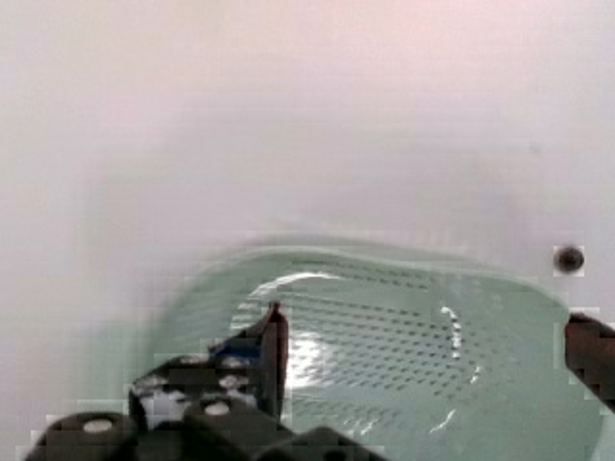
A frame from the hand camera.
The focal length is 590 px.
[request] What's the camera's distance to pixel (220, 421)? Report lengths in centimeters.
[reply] Around 9.9 cm
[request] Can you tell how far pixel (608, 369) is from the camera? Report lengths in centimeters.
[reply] Around 15.1 cm
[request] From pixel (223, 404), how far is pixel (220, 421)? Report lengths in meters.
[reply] Around 0.006 m
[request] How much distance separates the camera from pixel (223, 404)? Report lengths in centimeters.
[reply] Around 10.4 cm
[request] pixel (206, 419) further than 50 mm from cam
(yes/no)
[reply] Yes
